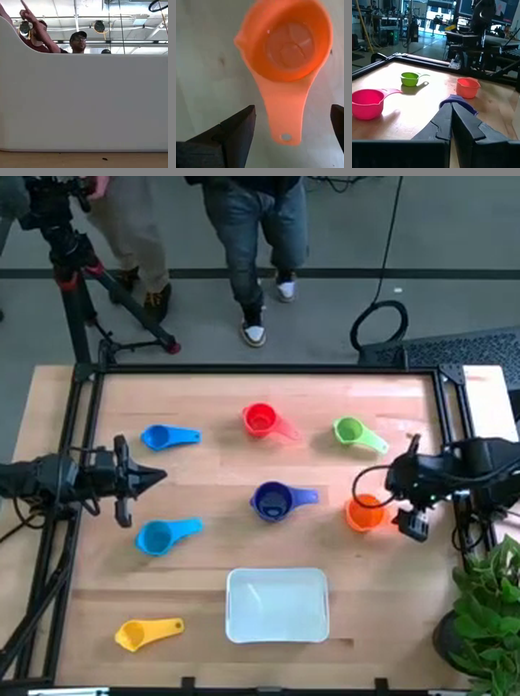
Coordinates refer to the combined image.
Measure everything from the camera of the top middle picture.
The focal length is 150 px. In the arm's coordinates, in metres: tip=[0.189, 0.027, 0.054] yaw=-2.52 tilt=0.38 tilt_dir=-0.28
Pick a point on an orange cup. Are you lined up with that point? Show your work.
Orange cup: at (288, 39)
Going straight down, the gripper lands at: (295, 105)
Error right in the image ≈ -0.012 m
Error up in the image ≈ 0.061 m
Image right, in the arm's axes = (cos(yaw), sin(yaw)) = (cos(-2.52), sin(-2.52)) = (-0.813, -0.582)
Image up, in the arm's axes = (-sin(yaw), cos(yaw)) = (0.582, -0.813)
Move = error right × image right + error up × image up = -0.012 × (-0.813, -0.582) + 0.061 × (0.582, -0.813) = (0.045, -0.043) m
Target = tip + move = (0.189, 0.027) + (0.045, -0.043) = (0.234, -0.016) m
Distance to move = √(0.045² + (-0.043)²) = 0.062 m
Lined up (within 0.02 m)? 0.062 ≥ 0.02, so no
